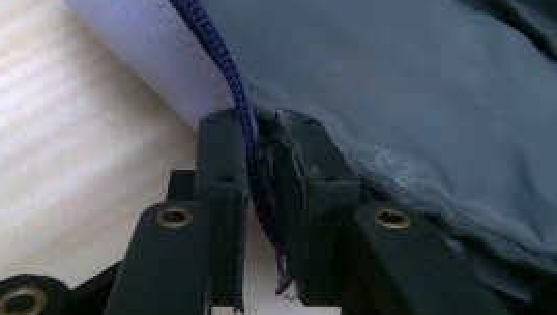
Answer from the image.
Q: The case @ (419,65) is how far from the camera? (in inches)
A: 6.5
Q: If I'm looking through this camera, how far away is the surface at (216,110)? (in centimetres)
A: 9.8
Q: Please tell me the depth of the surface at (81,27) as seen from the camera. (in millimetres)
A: 132
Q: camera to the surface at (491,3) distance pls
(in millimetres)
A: 189
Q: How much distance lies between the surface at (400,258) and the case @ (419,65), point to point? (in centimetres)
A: 11.6
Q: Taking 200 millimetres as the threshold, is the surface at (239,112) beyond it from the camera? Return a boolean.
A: false
